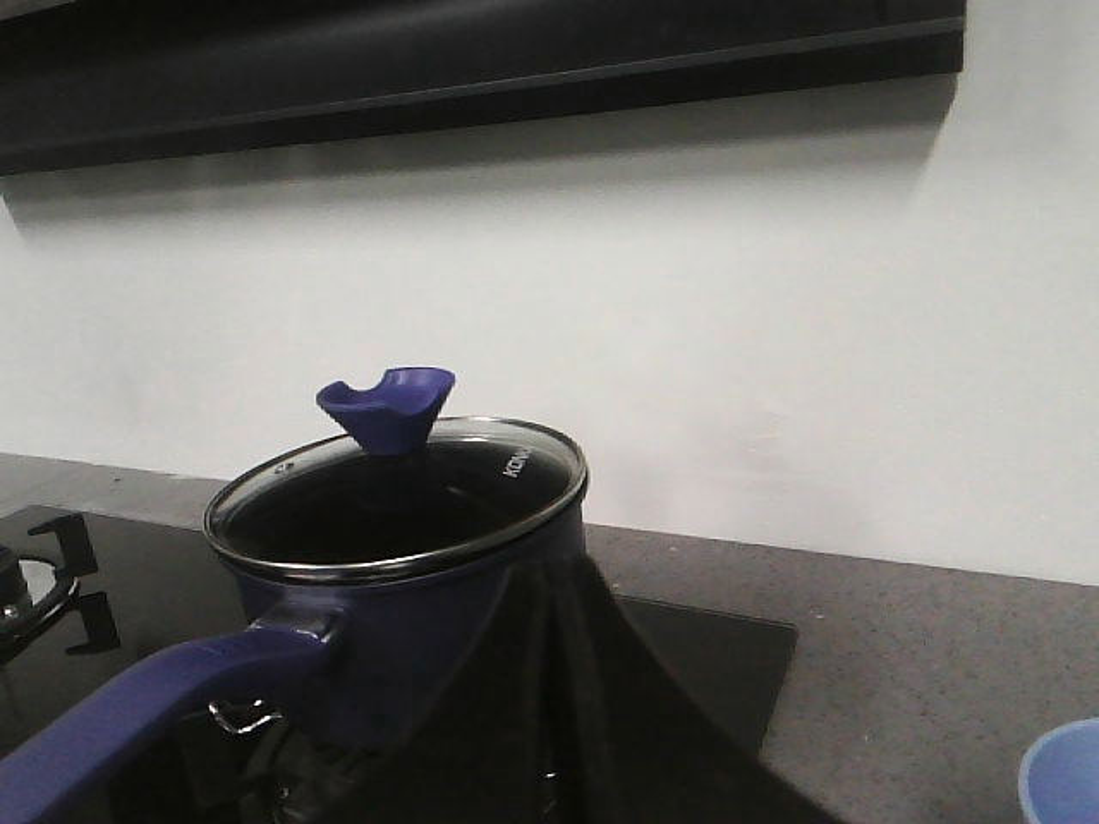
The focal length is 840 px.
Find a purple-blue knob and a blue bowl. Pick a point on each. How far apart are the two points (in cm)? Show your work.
Purple-blue knob: pixel (390, 416), depth ~ 35.4 cm
Blue bowl: pixel (1058, 771), depth ~ 25.8 cm
Difference across the image ~ 24.7 cm
Depth difference = 35.4 - 25.8 = 9.6 cm
Straight-line distance = sqrt(difference across the image**2 + depth difference**2) = sqrt(24.7**2 + 9.6**2) = 26.5 cm
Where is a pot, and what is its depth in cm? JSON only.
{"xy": [402, 596], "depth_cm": 30.9}
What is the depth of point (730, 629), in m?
0.497
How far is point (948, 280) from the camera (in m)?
0.485
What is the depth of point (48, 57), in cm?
65.8
